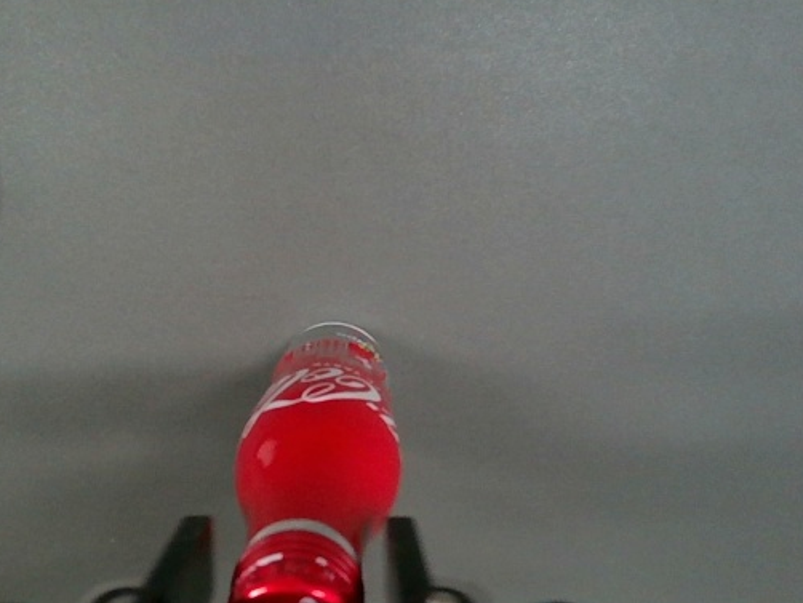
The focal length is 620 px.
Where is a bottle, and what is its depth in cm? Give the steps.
Pixel: (319, 443)
Opposite edges: (241, 503), (388, 513)
Apparent size = √((388 - 241)² + (513 - 503)²) = 147 px
Actual size ≈ 3.9 cm
Depth = focal length · actual size / apparent size = 620 · 3.9 / 147 = 16.4 cm
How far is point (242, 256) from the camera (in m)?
0.285
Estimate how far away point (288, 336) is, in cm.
29.1
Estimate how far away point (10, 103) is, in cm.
27.2
